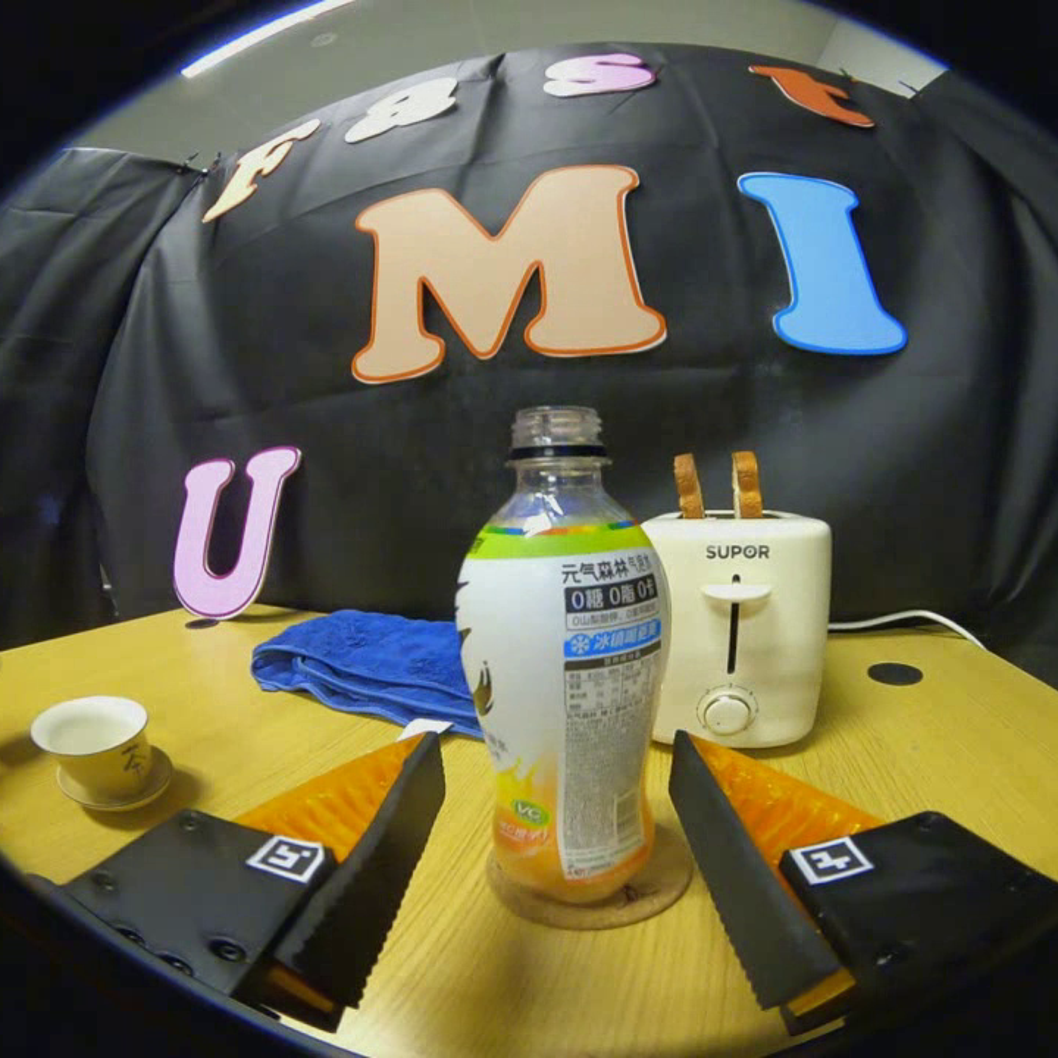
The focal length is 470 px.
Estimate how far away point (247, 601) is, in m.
0.61
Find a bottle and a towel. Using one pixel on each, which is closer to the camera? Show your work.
Bottle: at (557, 582), depth ≈ 11.6 cm
Towel: at (373, 663), depth ≈ 40.7 cm
Compare the depths: 11.6 < 40.7
Closer: bottle
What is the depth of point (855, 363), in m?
0.44
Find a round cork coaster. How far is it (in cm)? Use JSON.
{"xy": [648, 894], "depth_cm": 15.3}
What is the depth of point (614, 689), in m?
0.12
